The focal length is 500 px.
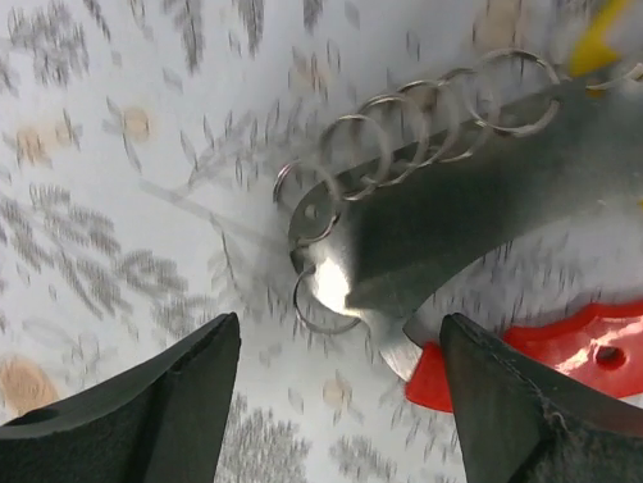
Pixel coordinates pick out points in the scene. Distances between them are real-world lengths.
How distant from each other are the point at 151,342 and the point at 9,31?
0.363 ft

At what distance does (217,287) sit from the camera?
16.8cm

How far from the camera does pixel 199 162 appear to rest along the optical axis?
6.21 inches

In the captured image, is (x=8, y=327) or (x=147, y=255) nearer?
(x=147, y=255)

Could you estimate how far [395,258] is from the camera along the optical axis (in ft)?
0.486

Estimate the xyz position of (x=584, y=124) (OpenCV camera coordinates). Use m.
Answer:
(0.067, -0.030, 0.126)

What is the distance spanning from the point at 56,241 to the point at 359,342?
11.3 cm

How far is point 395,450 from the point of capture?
0.166 meters

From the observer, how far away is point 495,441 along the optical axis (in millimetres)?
102

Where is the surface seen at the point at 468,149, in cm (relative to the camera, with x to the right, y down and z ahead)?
(4.0, -2.5, 13.5)

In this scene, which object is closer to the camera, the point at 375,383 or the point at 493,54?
the point at 493,54

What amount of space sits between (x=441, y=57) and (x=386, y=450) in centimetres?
12.5

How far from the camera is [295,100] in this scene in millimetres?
145

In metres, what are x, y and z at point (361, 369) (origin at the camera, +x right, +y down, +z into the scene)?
(0.013, 0.042, 0.161)

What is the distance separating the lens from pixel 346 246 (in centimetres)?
15.2

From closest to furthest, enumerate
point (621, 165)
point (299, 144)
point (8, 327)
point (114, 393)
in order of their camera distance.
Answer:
point (114, 393)
point (621, 165)
point (299, 144)
point (8, 327)

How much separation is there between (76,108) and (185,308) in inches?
2.88

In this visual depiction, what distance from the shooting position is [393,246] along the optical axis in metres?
0.147

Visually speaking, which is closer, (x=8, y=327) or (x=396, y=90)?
(x=396, y=90)

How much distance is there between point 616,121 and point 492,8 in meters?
0.042

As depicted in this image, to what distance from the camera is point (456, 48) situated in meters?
0.130

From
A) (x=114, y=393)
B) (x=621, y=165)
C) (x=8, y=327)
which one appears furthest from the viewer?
(x=8, y=327)

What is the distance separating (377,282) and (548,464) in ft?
0.270
